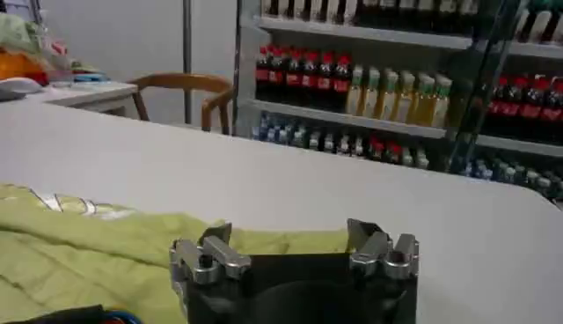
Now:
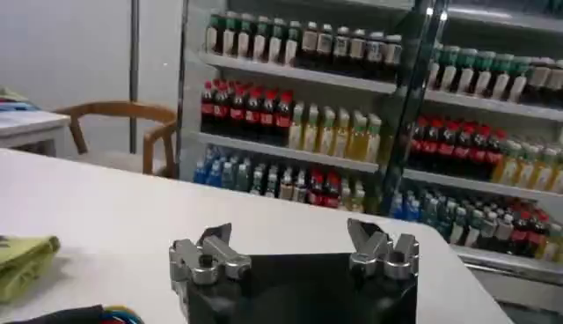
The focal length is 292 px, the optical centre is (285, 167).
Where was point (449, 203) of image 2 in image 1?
[530, 174]
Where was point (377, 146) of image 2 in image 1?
[446, 110]
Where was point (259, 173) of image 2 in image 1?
[314, 141]
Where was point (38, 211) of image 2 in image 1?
[126, 164]
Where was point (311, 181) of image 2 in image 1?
[370, 149]
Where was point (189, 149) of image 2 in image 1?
[244, 117]
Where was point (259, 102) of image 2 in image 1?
[316, 66]
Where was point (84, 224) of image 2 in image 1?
[168, 176]
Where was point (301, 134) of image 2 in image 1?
[360, 98]
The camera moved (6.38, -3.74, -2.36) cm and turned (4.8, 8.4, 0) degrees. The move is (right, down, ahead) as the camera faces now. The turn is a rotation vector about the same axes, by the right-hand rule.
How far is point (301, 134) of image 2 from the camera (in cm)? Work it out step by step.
Same point in image 1: (360, 98)
Lens distortion: small
With the camera's turn undone = (360, 98) rotated by (-4.8, -8.4, 0) degrees = (315, 125)
Parallax in x = 315 - 301 = 14 px
Pixels from centre = 315 - 285 = 30 px
Depth = (focal length * move right - pixels from centre * move ahead) / parallax = (292 * 6.38 - 30 * (-2.36)) / 14 = (1862.96 - (-70.8)) / 14 = 1933.76 / 14 = 138.1 cm
